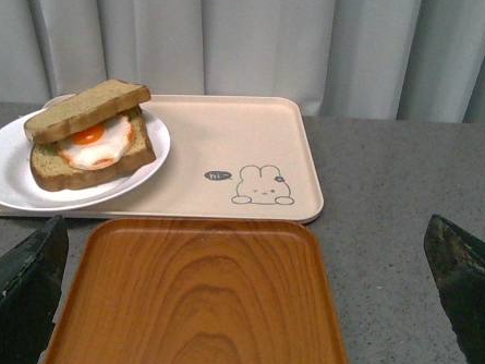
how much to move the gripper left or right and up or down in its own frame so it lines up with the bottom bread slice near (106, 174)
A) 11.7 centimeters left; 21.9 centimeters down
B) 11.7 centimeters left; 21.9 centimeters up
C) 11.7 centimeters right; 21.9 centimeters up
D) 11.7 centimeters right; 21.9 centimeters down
A
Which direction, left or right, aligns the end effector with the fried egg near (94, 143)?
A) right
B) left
B
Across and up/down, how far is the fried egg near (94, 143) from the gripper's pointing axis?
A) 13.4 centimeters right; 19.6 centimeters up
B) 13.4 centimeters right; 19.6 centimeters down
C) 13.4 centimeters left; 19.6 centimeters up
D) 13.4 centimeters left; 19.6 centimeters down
D
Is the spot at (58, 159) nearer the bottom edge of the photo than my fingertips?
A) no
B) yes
A
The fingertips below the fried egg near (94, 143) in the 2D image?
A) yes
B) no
A
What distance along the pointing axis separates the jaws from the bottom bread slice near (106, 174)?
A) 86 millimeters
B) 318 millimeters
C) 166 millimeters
B
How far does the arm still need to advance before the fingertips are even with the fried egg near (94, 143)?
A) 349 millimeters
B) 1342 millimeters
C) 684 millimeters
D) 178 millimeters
A
